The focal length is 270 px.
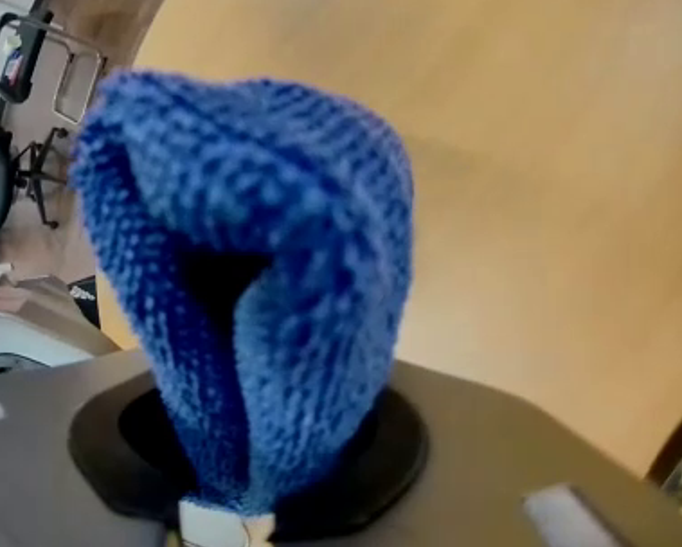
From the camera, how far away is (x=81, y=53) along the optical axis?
2.628ft

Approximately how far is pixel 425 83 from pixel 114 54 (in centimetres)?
179.2

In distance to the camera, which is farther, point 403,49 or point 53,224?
point 53,224

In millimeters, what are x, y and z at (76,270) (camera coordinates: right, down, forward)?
(-1503, 86, 1125)

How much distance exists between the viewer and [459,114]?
12.7 centimetres

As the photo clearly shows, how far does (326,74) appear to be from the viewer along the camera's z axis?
0.128 m

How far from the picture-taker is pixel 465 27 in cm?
11.2

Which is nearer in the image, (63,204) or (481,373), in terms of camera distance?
(481,373)

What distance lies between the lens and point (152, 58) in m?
0.132

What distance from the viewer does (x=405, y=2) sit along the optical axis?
0.111 metres

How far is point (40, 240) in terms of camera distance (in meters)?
1.136

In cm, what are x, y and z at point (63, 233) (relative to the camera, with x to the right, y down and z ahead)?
(-163.5, -13.9, 108.3)

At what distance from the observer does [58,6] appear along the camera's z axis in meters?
0.688

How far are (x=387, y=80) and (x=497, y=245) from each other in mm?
104

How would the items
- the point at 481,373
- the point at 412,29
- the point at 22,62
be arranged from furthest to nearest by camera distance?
the point at 22,62
the point at 481,373
the point at 412,29

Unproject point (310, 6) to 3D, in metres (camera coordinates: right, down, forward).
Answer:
(-0.007, -0.160, 0.116)

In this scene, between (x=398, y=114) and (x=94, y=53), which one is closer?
(x=398, y=114)

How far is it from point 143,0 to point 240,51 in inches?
69.12

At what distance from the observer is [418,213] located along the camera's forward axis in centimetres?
14.3

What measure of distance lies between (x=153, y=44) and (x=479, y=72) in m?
0.235

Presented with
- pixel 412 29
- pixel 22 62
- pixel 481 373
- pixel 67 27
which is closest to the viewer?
pixel 412 29

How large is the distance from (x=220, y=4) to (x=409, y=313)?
0.242 m

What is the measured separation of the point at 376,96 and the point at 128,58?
1.625 m
